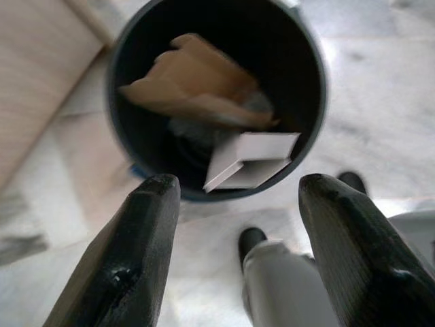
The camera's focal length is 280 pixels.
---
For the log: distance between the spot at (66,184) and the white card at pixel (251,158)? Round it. 51 cm.
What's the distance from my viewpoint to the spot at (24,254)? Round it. 65 cm.
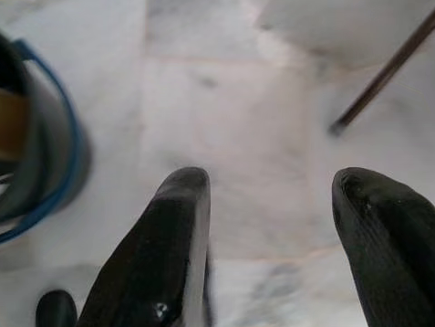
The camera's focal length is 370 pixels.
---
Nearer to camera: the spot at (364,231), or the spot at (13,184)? The spot at (364,231).
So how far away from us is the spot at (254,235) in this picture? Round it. 67 cm.
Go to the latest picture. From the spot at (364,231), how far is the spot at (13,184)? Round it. 44 cm.
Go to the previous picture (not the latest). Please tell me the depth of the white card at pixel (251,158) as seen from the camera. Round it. 34 cm.
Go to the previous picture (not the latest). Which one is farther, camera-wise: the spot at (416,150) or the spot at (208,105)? The spot at (416,150).
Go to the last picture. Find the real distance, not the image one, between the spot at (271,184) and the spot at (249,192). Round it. 4 cm.
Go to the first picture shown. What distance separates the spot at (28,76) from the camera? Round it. 46 cm.
